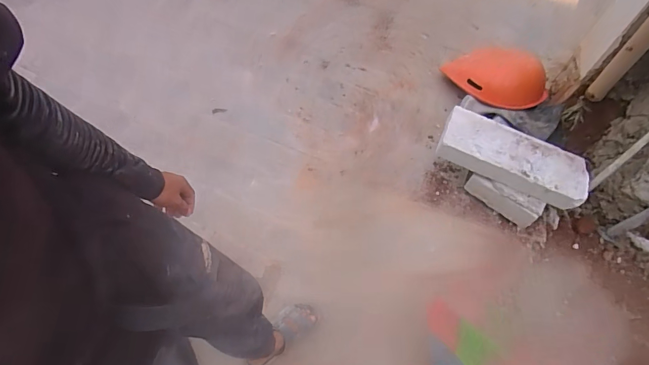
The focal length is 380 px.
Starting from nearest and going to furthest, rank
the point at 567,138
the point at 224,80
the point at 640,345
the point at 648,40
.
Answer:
the point at 648,40, the point at 640,345, the point at 567,138, the point at 224,80

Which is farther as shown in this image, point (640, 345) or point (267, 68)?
point (267, 68)

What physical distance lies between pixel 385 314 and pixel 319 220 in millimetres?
432

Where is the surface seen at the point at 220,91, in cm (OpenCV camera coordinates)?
(-50.0, -44.0, 184.5)

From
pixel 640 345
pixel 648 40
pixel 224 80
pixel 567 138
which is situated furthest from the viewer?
pixel 224 80

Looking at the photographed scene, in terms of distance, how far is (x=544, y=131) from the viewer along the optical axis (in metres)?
1.623

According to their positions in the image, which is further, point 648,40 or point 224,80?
point 224,80

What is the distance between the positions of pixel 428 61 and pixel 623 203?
1050 millimetres

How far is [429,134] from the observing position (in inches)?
67.24

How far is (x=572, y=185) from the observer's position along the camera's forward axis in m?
1.302

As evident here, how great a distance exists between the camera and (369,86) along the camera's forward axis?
6.184 feet

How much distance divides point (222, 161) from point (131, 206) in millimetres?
1098

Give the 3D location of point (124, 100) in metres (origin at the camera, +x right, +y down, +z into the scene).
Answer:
(-0.884, -0.364, 1.691)

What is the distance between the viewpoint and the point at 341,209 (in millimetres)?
1536

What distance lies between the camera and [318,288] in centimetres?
134.5

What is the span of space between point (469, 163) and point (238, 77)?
3.924 feet

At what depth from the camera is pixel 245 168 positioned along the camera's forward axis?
1.565 m

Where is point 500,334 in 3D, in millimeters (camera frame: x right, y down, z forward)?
(559, 481, 1214)

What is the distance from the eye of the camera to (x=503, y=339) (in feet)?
3.936

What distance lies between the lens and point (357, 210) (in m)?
1.539

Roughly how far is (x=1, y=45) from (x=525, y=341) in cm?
140.9

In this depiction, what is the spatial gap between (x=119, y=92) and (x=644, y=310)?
2.258 metres

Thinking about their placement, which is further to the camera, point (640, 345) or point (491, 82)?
point (491, 82)
